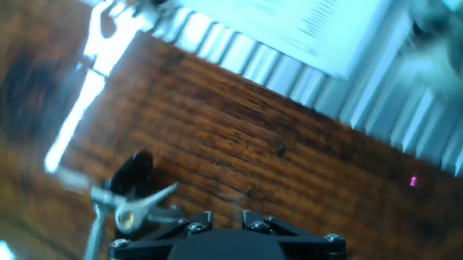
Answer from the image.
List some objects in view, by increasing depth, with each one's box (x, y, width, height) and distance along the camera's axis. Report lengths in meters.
black plastic part: [109, 150, 44, 48], 0.408 m
corrugated metal sheet: [140, 1, 323, 175], 0.476 m
white paper sheet: [177, 0, 213, 79], 0.493 m

